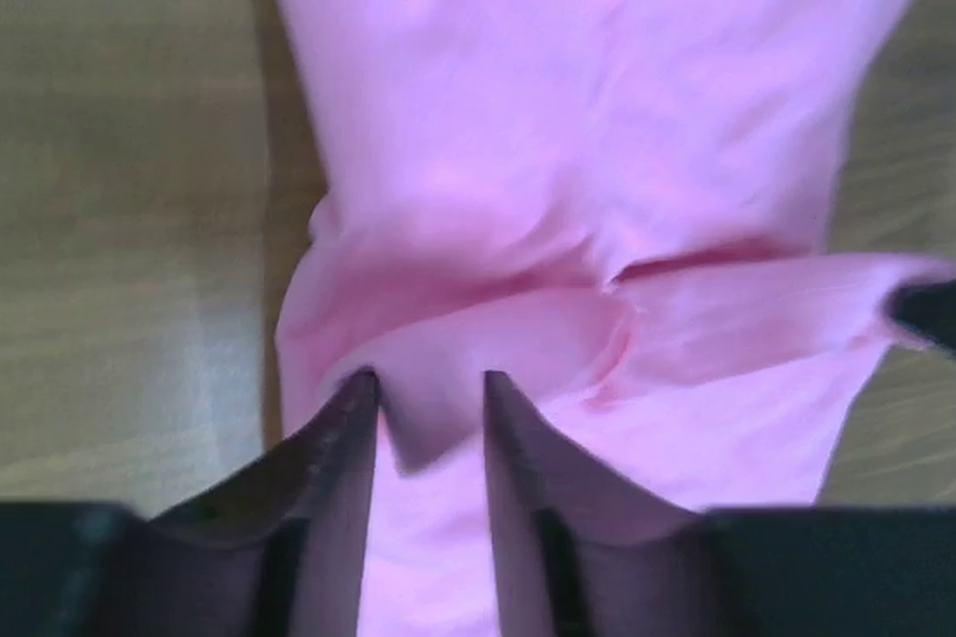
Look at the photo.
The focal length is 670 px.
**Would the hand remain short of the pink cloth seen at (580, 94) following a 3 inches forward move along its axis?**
Yep.

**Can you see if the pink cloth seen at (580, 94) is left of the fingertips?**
Nope.

